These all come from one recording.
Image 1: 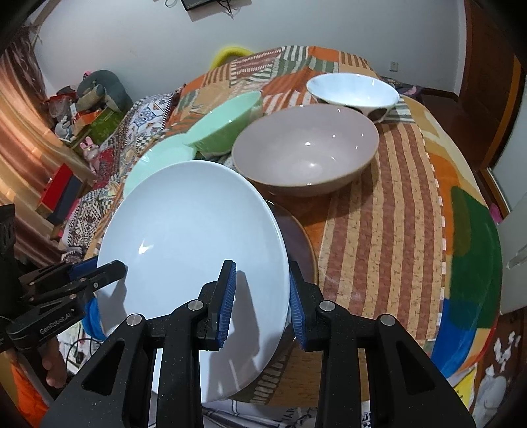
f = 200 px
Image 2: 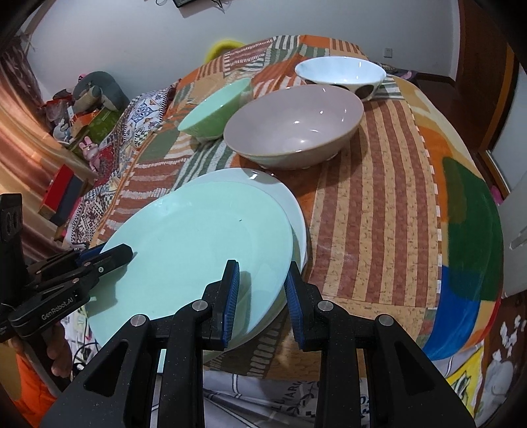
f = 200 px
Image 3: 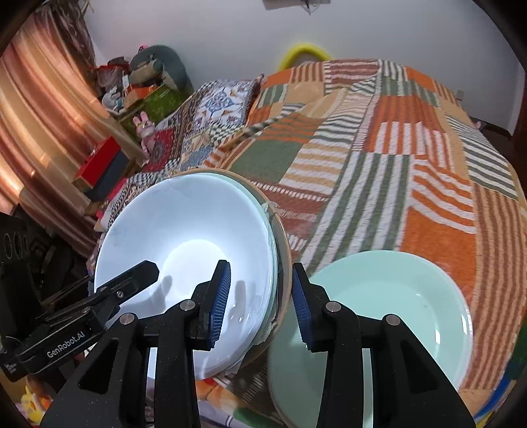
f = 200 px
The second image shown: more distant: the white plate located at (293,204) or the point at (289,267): The white plate located at (293,204)
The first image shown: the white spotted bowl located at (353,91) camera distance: 27.1cm
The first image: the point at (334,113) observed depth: 21.1cm
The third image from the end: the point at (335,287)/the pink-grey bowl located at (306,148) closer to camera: The point at (335,287)
